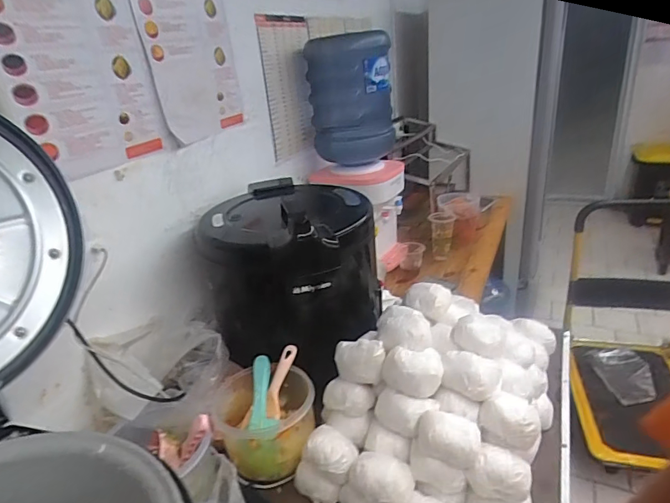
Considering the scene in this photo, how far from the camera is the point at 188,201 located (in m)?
1.032

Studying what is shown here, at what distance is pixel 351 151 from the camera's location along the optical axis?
1392mm

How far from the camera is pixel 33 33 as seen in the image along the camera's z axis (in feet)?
2.321

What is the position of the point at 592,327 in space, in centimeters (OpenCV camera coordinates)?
(144.5, 42.9, 251.9)

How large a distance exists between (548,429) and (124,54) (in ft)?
3.529

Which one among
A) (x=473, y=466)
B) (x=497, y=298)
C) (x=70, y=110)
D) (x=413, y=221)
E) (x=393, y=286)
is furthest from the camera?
(x=497, y=298)

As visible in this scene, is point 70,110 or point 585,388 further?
point 585,388

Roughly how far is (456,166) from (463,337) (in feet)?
4.609

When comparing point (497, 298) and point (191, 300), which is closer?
point (191, 300)

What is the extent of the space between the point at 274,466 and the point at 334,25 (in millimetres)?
1504

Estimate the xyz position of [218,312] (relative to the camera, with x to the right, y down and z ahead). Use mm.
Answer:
(-252, 131, 946)

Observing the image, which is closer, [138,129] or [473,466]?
[473,466]

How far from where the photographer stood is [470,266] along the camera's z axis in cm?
150.7

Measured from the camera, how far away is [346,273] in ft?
3.170

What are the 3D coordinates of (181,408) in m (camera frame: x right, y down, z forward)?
(-0.284, 0.289, 0.806)

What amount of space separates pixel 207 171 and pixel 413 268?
0.750 m

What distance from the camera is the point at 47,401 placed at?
0.780m

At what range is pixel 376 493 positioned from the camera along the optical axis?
647mm

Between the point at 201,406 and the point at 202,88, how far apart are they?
71.0 centimetres

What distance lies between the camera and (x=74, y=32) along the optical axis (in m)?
0.765

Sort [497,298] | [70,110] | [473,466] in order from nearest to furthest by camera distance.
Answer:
[473,466] → [70,110] → [497,298]

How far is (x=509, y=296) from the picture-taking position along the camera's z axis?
2.224 meters

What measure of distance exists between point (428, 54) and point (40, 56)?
1770 millimetres
